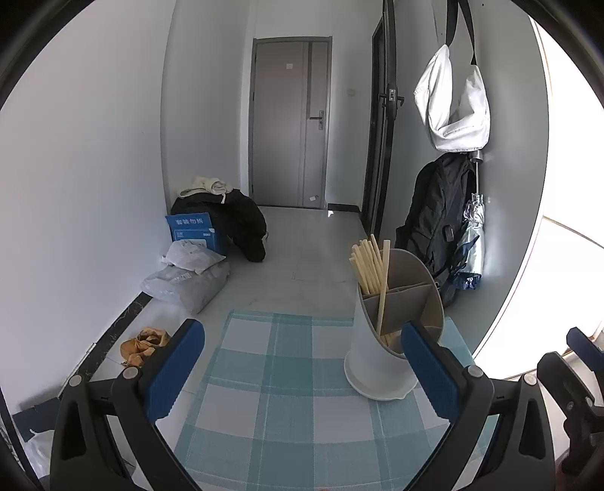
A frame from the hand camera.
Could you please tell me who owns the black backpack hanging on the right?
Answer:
I'm sorry, but the photo can't show who owns the backpack.
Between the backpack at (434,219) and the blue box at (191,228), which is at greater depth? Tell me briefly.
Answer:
The blue box is further.
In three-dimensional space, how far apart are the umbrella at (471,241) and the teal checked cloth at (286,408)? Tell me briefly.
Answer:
It comes to 48.9 centimetres.
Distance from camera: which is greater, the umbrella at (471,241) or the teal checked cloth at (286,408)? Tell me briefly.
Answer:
The umbrella is further away.
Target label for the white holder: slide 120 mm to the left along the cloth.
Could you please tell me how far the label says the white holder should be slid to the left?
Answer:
The label says it should be slid 120 mm to the left.
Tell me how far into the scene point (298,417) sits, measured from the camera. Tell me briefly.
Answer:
About 24.3 centimetres from the camera.
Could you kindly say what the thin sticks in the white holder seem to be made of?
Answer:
They seem to be made of wood or bamboo.
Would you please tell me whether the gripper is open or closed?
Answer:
It is open.
